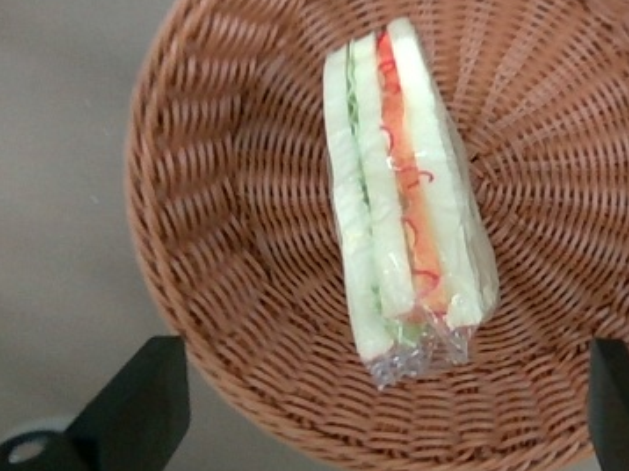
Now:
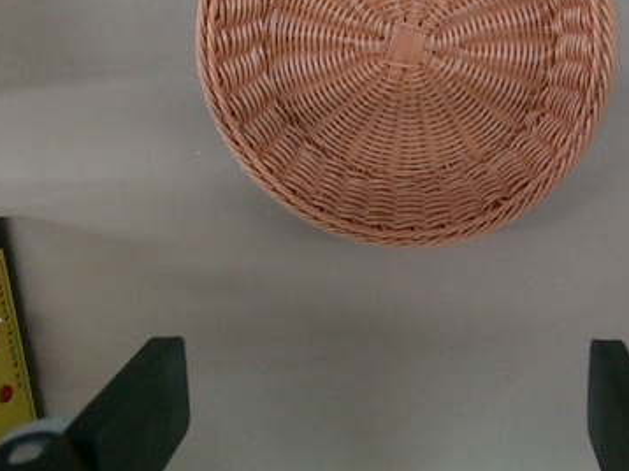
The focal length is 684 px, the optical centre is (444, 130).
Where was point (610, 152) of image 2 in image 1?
out of view
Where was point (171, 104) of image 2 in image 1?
[82, 119]
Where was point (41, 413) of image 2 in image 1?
out of view
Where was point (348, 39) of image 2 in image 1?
hidden
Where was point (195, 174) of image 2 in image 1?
[76, 226]
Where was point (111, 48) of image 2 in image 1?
[31, 10]
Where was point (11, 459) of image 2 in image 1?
on the gripper
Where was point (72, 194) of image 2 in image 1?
out of view
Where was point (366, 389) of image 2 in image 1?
out of view
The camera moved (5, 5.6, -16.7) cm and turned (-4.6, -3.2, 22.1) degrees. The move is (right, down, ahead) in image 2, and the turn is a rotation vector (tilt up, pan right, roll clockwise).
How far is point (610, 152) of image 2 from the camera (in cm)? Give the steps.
In image 1: out of view, so can't triangulate
Depth ≈ 55.3 cm
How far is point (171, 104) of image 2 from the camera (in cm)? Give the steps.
In image 1: (82, 119)
Lens distortion: small
Corrected for the turn = (82, 119) rotated by (4.6, 3.2, -22.1) degrees = (141, 192)
Disparity in y = 192 − 104 = 88 px
Pixels from centre = 192 − 130 = 62 px
Depth = (focal length × move down − pixels from centre × move ahead) ÷ disparity = (684 × 5.6 − 62 × (-16.7)) ÷ 88 = (3830.4 − (-1035.4)) ÷ 88 = 4865.8 ÷ 88 = 55.3 cm
